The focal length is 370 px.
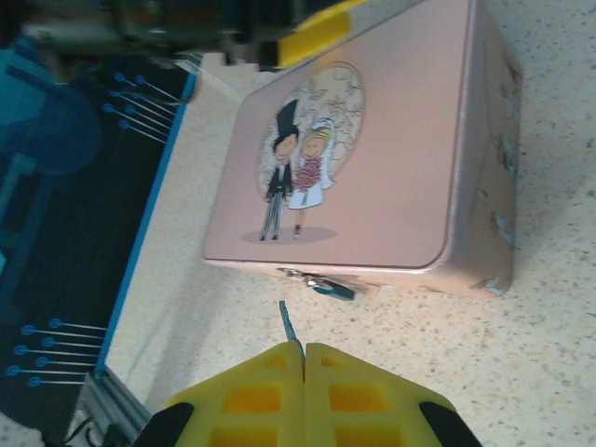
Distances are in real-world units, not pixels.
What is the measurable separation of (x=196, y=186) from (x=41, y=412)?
0.533m

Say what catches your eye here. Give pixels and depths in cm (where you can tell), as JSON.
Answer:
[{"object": "cartoon couple", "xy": [300, 177], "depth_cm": 26.8}, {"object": "key", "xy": [288, 324]}, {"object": "tin", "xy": [391, 158], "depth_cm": 20.9}, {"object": "padlock", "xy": [332, 289], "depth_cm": 29.1}]

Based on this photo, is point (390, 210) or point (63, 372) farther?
point (63, 372)

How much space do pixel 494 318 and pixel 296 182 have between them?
0.518ft

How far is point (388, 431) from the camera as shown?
0.059 m

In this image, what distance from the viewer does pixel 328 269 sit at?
0.728 feet

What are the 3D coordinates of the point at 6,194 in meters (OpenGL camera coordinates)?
(-0.532, 0.060, -0.657)

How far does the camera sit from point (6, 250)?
0.655m

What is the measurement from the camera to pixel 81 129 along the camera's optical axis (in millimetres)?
734

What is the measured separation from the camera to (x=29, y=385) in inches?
26.63

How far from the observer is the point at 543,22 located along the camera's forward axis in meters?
0.257

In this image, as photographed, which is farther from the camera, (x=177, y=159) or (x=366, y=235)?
(x=177, y=159)

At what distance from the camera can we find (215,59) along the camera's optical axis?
75.8 centimetres

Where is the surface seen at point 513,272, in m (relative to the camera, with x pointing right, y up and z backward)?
(0.132, -0.028, -0.223)

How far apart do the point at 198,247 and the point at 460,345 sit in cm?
40.5

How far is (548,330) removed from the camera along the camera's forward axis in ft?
0.659

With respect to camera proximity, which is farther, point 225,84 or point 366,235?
point 225,84

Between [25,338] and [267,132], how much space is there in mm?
664
